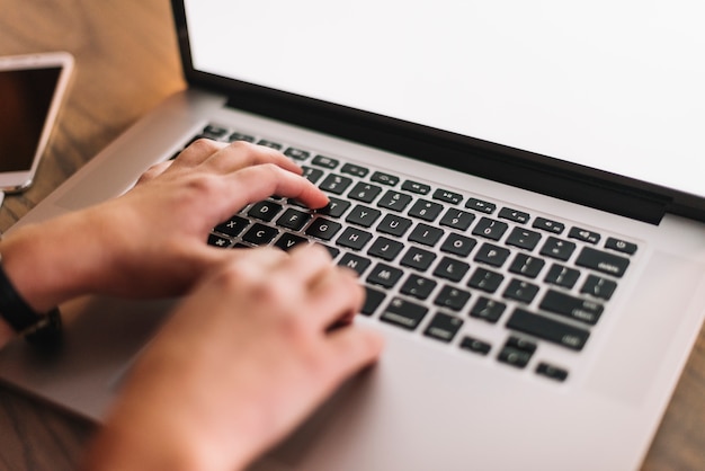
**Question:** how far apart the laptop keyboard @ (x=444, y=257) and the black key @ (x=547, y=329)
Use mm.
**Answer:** roughly 76 mm

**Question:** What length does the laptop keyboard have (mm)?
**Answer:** roughly 240 mm

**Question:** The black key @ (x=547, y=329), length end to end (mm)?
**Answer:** roughly 41 mm

